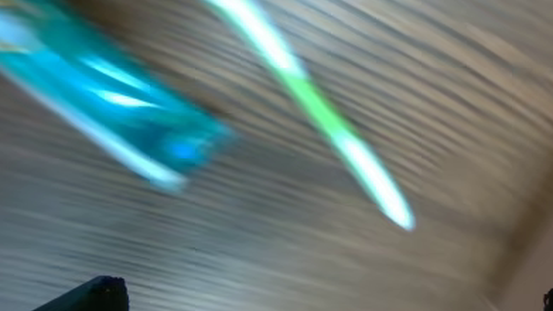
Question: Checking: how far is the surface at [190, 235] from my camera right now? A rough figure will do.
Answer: 18 cm

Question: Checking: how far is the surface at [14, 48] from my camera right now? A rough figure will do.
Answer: 13 cm

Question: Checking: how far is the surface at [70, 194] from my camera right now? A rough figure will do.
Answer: 17 cm

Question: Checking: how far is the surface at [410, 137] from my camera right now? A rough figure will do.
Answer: 18 cm

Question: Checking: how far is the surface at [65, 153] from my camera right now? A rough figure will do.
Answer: 16 cm

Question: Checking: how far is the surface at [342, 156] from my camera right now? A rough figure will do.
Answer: 18 cm

